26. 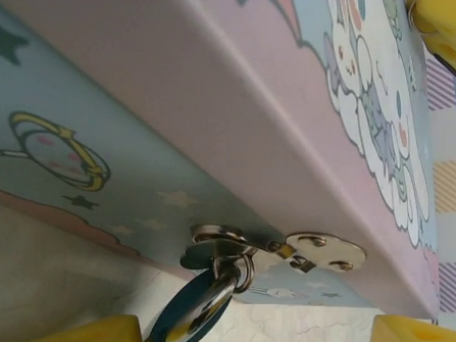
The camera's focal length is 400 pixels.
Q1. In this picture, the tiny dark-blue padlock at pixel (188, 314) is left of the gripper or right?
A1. left

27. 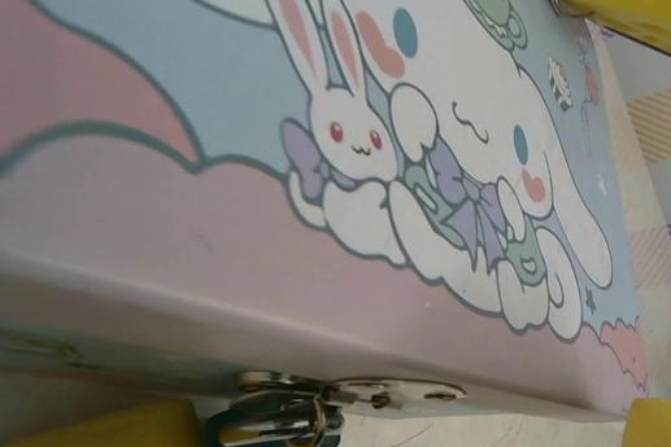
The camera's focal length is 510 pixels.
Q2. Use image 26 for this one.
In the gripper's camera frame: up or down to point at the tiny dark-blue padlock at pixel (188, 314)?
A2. up

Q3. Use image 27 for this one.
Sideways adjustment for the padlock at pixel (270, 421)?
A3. 0.9 in left

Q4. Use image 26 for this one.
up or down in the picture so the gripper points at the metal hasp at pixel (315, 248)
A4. up

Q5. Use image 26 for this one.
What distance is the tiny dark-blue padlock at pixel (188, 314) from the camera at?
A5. roughly 3.3 in

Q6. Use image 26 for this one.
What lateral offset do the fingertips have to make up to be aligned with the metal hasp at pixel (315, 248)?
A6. 0.4 in right

